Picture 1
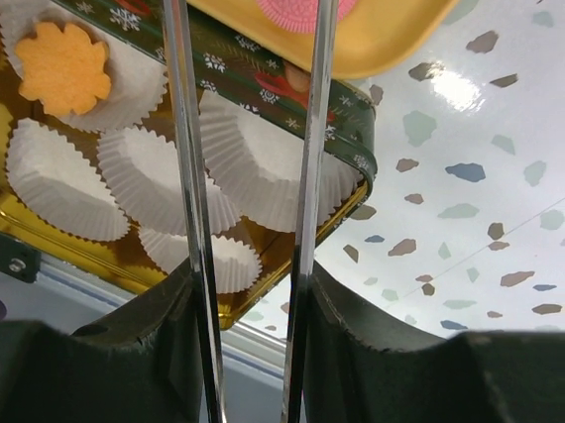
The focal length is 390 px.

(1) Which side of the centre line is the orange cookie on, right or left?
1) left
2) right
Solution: 1)
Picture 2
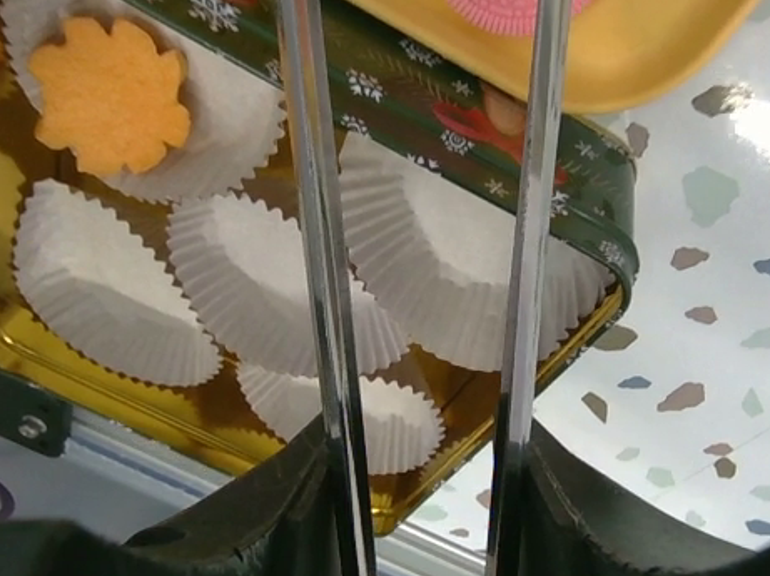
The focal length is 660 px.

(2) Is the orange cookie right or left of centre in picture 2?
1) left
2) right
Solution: 1)
